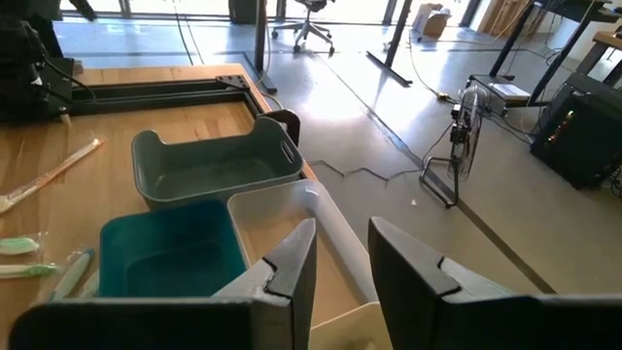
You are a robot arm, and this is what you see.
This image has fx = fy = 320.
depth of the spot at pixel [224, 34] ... 323 cm
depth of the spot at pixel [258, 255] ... 40 cm
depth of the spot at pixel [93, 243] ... 37 cm
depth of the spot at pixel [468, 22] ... 485 cm
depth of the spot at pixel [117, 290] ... 31 cm
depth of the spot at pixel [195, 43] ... 294 cm
